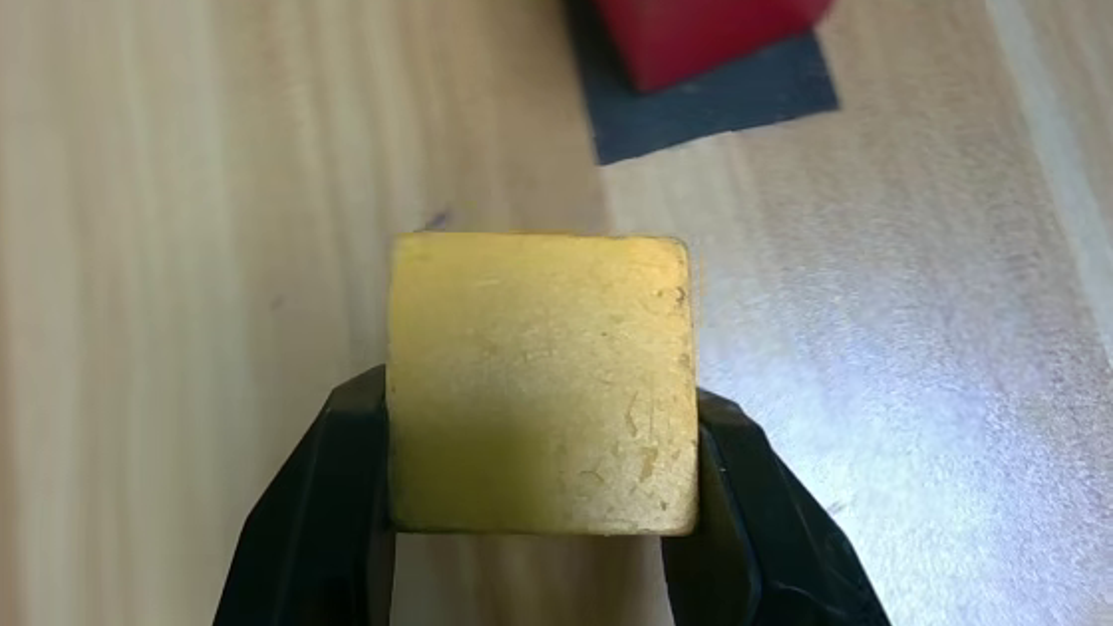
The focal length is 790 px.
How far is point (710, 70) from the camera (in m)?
0.163
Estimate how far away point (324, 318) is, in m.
0.170
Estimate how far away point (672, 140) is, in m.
0.162
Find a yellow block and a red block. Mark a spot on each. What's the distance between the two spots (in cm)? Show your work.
Yellow block: at (545, 404), depth ≈ 10.2 cm
Red block: at (678, 22), depth ≈ 14.4 cm
Difference across the image ≈ 7.4 cm
Depth difference = 14.4 − 10.2 = 4.2 cm
Straight-line distance = √(difference across the image² + depth difference²) = √(7.4² + 4.2²) = 8.5 cm
